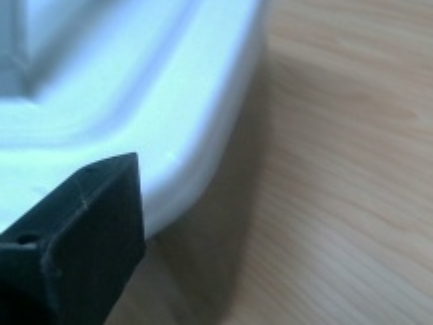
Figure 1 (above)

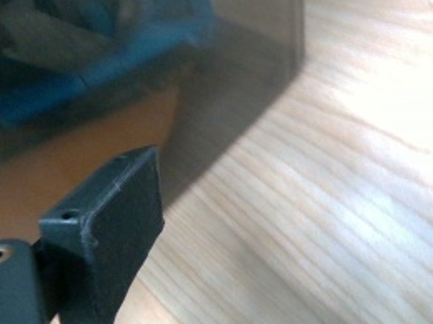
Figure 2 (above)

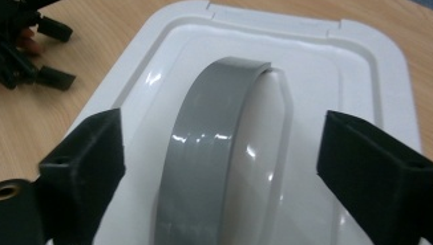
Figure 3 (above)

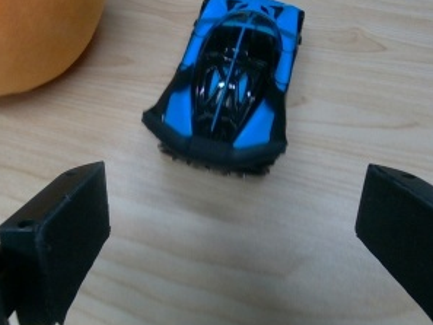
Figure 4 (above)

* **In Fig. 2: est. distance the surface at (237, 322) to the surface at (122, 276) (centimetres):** 7
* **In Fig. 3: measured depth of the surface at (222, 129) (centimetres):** 12
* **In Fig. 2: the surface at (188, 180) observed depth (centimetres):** 17
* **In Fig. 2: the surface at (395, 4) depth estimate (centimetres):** 20
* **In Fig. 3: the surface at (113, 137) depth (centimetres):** 9
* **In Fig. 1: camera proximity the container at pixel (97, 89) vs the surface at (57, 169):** surface at (57, 169)
